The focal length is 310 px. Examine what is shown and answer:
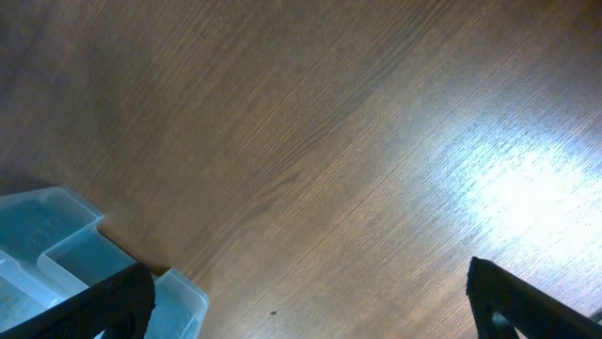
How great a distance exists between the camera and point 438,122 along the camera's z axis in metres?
0.329

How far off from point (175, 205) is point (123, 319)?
299 millimetres

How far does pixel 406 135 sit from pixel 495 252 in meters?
0.177

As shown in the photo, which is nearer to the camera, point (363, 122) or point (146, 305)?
point (146, 305)

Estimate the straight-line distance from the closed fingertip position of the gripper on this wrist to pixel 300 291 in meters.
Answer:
0.305

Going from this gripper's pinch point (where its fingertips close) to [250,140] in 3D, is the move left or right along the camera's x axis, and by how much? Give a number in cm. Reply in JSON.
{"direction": "left", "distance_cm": 5.3}

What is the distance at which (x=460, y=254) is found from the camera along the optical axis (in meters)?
0.357

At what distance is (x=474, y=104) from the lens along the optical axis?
323 millimetres

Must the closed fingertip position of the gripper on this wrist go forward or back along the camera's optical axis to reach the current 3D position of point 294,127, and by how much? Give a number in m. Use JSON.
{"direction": "forward", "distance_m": 0.243}

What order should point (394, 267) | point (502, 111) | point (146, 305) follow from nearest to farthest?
point (146, 305) < point (502, 111) < point (394, 267)

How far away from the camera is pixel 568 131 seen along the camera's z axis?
0.324 m

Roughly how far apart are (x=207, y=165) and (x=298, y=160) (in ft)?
0.345

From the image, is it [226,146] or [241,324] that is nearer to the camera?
[226,146]

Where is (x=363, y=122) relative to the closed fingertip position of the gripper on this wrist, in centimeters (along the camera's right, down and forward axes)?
(7.1, -8.4, 23.8)

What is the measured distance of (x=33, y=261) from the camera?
278mm

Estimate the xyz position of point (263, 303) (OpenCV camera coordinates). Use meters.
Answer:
(-0.043, 0.170, 0.382)

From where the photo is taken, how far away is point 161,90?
13.25 inches

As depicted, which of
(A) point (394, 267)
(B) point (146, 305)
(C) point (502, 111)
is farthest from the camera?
(A) point (394, 267)

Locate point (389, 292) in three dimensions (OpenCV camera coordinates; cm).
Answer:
(11.2, 15.1, 37.1)

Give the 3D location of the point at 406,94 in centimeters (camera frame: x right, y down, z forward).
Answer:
(11.6, -7.9, 32.5)

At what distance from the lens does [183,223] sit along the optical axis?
1.201 ft

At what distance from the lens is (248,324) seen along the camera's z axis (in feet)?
1.277

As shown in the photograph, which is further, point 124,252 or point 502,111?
point 124,252

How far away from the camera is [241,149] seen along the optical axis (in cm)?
34.5

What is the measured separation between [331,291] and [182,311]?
0.583 ft

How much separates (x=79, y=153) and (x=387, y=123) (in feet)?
1.167

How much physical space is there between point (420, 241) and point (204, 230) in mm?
257
